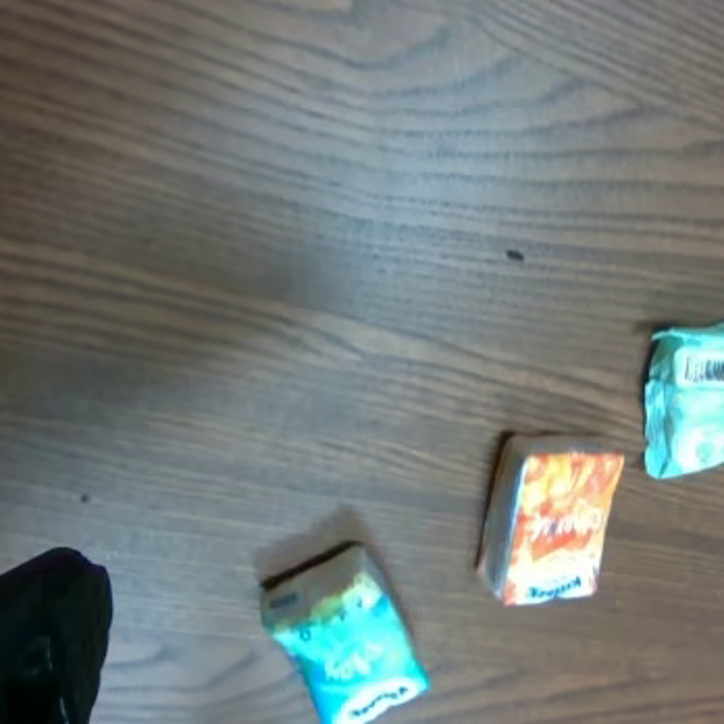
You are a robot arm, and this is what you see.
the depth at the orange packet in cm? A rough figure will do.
approx. 30 cm
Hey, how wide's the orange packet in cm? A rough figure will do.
approx. 6 cm
